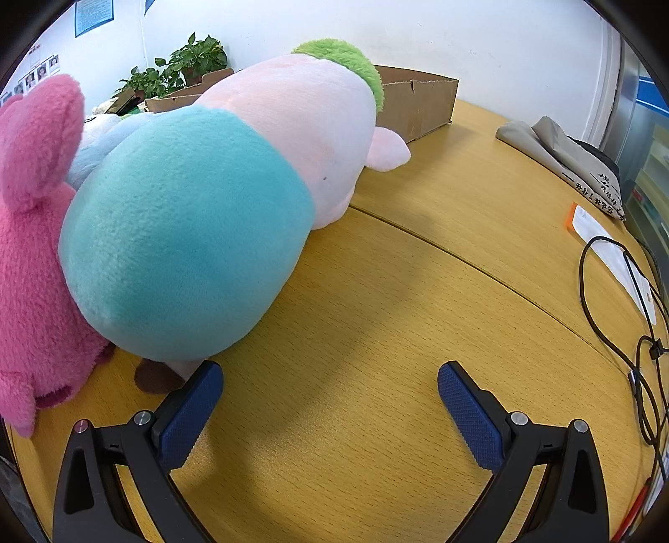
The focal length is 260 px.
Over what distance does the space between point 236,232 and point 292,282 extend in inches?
2.84

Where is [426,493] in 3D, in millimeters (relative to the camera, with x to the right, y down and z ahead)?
(39, 85, 74)

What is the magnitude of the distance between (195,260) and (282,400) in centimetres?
7.0

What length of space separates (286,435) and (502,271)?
16.0cm

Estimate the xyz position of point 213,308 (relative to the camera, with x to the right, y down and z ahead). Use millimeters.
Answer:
(-37, 7, 74)

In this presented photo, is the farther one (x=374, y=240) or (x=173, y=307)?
(x=374, y=240)

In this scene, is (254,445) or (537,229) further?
(537,229)

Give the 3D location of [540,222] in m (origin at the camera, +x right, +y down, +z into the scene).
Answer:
(0.204, -0.063, 0.181)

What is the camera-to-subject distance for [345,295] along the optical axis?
0.134 meters

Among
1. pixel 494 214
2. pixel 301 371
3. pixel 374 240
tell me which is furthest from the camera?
pixel 494 214

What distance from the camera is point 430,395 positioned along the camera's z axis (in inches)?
3.98

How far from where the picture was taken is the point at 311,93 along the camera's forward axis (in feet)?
0.248

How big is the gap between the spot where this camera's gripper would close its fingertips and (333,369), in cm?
1.9

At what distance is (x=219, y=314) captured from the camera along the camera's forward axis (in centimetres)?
7.7

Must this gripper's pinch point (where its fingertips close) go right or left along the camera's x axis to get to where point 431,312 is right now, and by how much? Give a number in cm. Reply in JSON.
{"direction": "right", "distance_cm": 5.2}

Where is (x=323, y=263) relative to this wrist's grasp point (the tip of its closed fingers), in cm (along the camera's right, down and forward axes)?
(-0.5, -5.0, 1.9)

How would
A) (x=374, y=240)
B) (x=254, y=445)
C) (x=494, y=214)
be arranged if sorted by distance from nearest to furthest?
(x=254, y=445) < (x=374, y=240) < (x=494, y=214)

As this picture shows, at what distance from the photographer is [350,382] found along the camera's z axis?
0.107 meters

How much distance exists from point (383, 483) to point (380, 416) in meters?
0.030

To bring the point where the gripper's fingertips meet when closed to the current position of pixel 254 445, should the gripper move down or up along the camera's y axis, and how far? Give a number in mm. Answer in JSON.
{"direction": "down", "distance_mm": 30}

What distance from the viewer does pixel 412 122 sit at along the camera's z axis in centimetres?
22.9

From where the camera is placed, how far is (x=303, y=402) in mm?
102

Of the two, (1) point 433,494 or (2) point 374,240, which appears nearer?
(1) point 433,494

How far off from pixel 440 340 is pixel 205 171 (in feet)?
0.397

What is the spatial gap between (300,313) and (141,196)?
3.62 inches

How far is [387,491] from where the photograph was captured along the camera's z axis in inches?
3.02

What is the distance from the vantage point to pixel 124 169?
0.165ft
